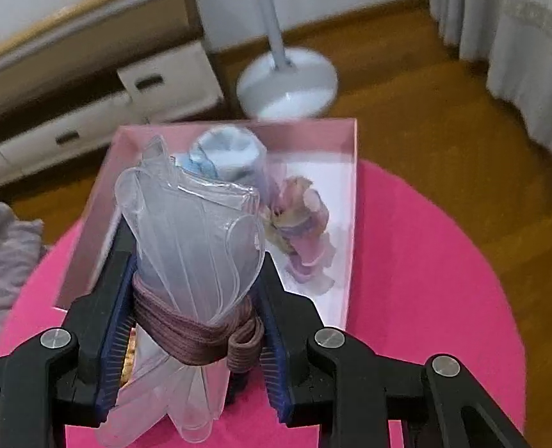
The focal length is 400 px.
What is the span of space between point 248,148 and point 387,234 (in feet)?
0.53

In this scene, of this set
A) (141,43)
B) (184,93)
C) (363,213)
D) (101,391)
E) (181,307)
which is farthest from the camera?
(184,93)

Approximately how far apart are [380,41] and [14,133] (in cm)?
151.0

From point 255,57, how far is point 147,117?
545 millimetres

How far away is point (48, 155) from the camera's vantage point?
130.6 cm

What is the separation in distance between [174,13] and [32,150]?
2.421ft

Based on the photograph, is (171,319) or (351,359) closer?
(351,359)

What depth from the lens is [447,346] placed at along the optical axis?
0.32m

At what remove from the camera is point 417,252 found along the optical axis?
0.37m

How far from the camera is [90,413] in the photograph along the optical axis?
6.7cm

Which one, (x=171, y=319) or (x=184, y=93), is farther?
(x=184, y=93)

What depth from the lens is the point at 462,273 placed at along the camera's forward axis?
0.35m

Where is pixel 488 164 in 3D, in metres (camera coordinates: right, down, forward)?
(0.718, -0.167, 1.171)

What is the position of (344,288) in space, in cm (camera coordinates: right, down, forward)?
(6.5, 6.0, 36.1)

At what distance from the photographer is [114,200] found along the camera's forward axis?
44.3 centimetres

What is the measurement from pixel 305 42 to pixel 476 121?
79.4cm

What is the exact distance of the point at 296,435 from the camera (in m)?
0.31

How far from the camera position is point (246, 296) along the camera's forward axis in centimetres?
10.8

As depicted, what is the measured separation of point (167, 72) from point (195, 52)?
0.11 m

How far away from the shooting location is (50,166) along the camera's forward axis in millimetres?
1355

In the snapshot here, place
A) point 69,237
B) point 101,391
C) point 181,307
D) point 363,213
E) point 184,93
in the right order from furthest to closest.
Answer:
point 184,93 → point 69,237 → point 363,213 → point 181,307 → point 101,391

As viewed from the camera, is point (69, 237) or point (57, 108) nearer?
point (69, 237)

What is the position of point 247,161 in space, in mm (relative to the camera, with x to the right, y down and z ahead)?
(-27, -59, 369)
